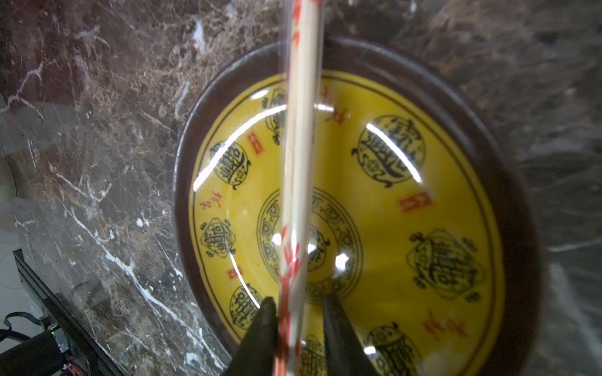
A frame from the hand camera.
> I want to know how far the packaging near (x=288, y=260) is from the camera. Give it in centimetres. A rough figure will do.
7 centimetres
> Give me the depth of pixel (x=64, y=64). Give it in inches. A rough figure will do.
8 inches
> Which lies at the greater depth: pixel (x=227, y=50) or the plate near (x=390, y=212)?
pixel (x=227, y=50)
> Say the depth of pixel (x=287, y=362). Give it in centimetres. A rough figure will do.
8 centimetres
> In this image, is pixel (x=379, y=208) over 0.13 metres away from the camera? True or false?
false
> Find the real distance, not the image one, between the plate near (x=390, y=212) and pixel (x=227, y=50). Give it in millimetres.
105 millimetres
